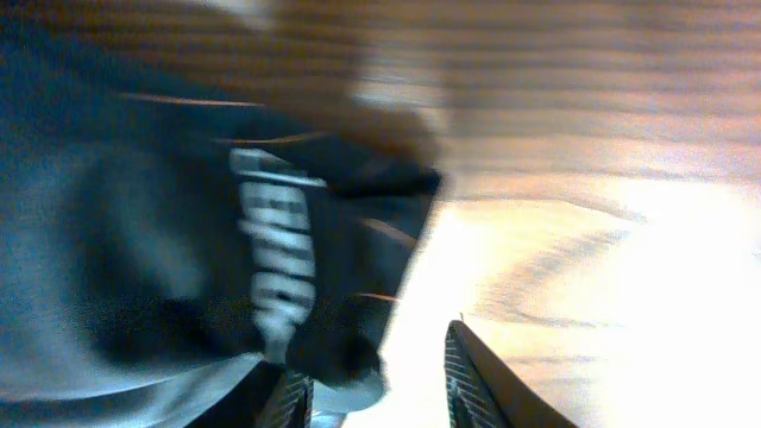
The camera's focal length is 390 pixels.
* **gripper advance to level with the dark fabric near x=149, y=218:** 2.0 cm
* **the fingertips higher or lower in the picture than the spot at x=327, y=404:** higher
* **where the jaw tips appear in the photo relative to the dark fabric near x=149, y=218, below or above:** below
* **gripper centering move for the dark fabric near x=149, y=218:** left 6.0 cm and up 2.7 cm
